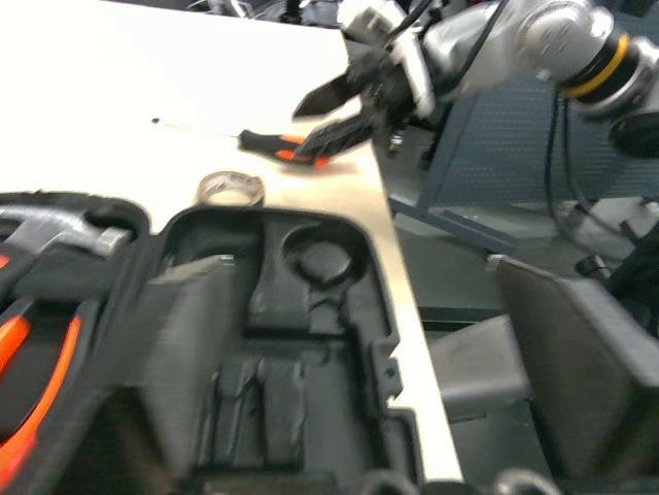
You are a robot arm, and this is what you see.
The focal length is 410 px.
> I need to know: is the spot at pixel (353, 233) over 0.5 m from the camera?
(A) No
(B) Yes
(A) No
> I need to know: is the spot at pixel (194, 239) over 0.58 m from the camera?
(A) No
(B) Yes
(A) No
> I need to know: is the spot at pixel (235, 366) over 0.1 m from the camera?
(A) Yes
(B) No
(A) Yes
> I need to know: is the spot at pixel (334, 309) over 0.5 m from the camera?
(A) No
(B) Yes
(A) No
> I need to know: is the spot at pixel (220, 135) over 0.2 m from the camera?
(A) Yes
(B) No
(A) Yes
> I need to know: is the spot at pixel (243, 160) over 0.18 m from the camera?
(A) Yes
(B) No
(A) Yes
